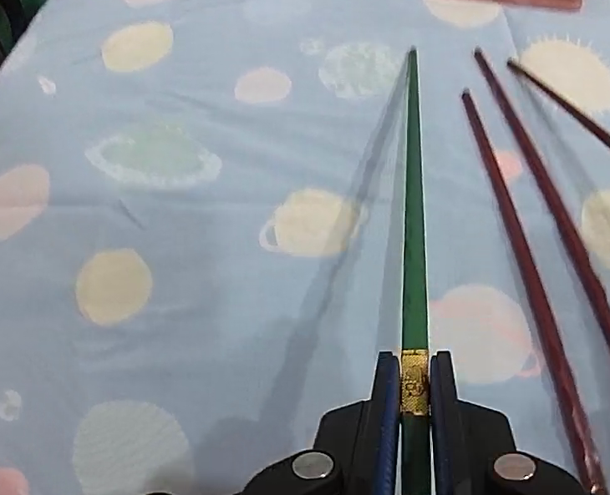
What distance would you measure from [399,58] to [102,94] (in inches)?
6.56

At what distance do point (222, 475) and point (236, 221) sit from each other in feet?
0.338

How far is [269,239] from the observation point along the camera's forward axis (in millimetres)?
212

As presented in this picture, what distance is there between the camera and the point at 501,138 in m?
0.235

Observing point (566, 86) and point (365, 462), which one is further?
point (566, 86)

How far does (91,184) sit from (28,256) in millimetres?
46

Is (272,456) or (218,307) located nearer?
(272,456)

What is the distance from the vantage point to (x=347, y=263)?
20.5 cm

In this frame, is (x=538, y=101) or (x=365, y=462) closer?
(x=365, y=462)

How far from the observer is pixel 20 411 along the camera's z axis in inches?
6.99

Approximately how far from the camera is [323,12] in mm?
291

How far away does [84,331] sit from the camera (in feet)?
0.636

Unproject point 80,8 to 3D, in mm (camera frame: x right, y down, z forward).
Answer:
(-166, -162, 310)

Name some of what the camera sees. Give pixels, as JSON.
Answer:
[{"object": "slim green chopstick", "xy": [414, 225]}]

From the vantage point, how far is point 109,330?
194 mm

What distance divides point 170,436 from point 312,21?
23.7cm

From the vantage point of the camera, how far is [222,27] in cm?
28.6

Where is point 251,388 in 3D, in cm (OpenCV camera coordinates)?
(-2.0, 5.1, 18.1)
